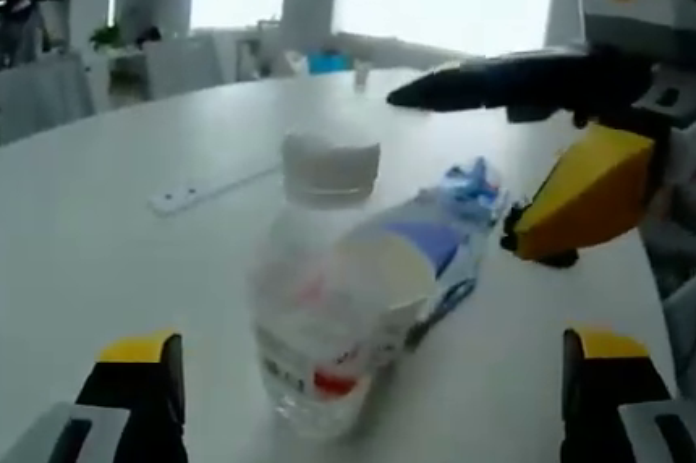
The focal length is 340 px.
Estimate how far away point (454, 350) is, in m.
0.246
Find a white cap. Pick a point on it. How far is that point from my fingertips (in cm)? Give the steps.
Where the fingertips would meet: pixel (355, 323), depth ≈ 12.4 cm
White cap: pixel (321, 165), depth ≈ 10.5 cm
Forward = object depth - fingertip depth = 10.5 - 12.4 = -1.9 cm
Right of the fingertips ≈ -1.0 cm
Down from the fingertips ≈ -5.8 cm
Total distance = sqrt(forward^2 + right^2 + down^2) = sqrt((-1.9)^2 + (-1.0)^2 + (-5.8)^2) = 6.2 cm
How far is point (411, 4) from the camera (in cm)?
235.8
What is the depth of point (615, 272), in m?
0.351
